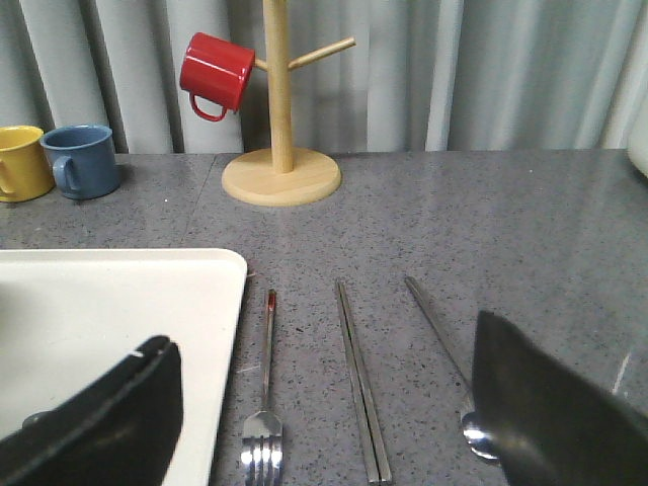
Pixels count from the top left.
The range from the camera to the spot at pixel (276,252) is 49 cm.
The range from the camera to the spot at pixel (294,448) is 31 cm.
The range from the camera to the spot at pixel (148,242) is 51 cm.
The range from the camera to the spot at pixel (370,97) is 67 cm.
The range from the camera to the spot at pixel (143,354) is 10 cm.
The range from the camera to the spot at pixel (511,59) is 65 cm.
